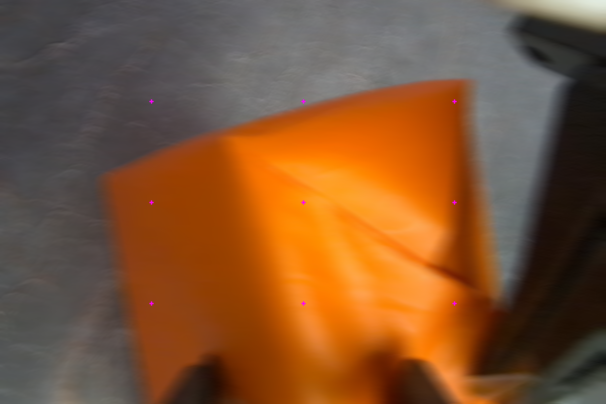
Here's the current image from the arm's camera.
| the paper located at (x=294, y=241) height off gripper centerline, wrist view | up: 39 mm |
